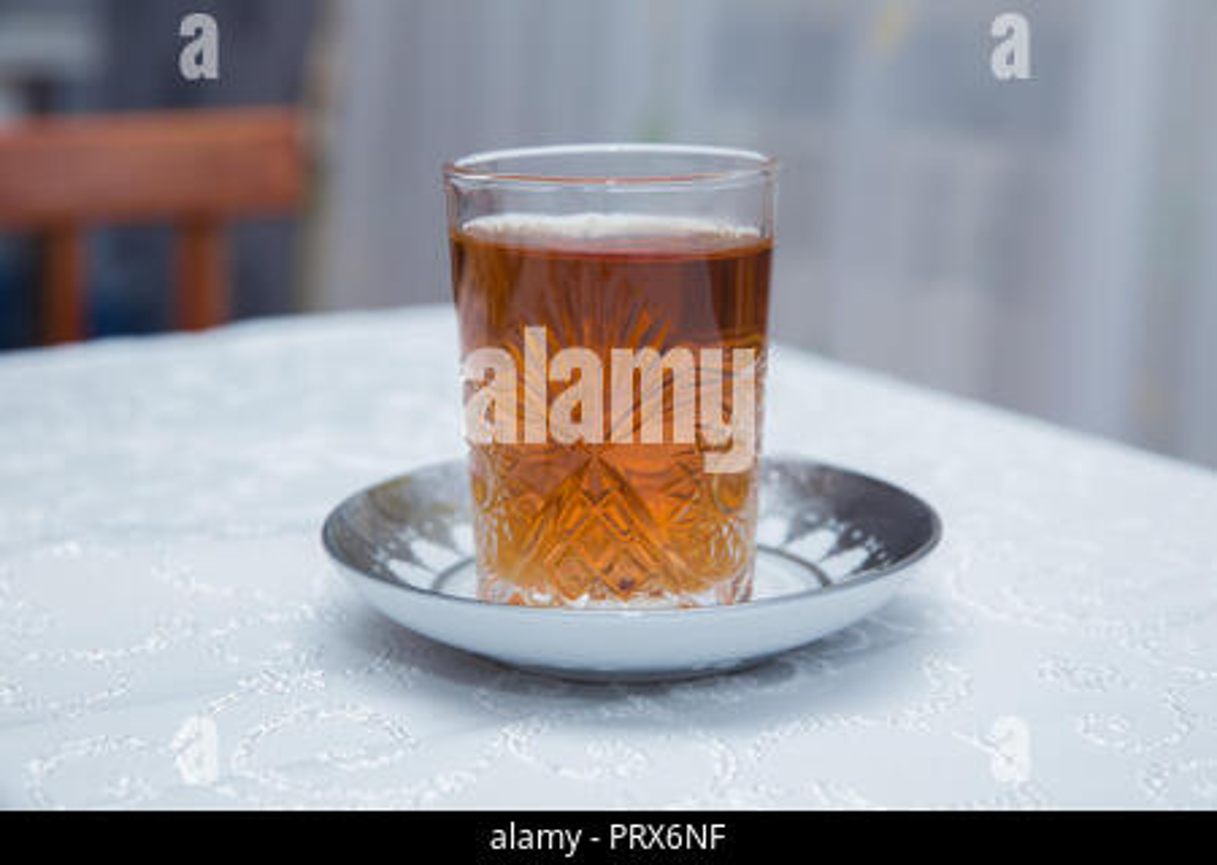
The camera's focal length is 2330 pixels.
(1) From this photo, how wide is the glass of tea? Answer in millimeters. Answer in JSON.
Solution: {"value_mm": 61}
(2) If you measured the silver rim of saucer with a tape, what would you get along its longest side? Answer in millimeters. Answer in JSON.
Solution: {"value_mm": 139}
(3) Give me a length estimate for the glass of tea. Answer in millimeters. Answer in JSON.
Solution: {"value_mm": 94}
